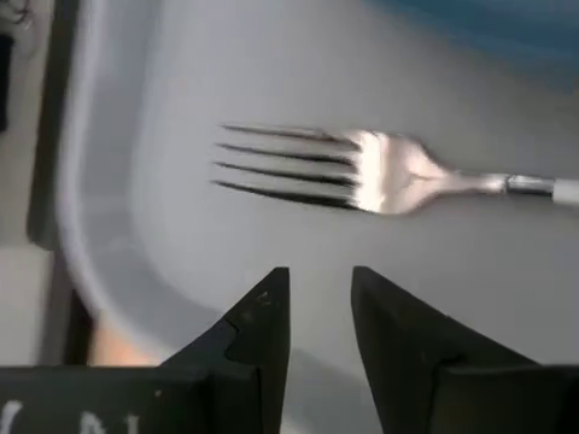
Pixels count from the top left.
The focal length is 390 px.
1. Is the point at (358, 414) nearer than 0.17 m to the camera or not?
yep
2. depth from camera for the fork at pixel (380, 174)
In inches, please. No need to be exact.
5
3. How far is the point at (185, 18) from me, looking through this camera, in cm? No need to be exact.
16
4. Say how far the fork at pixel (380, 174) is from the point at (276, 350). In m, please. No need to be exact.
0.07
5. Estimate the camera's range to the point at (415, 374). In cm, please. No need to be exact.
6
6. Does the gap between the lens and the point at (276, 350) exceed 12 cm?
nope
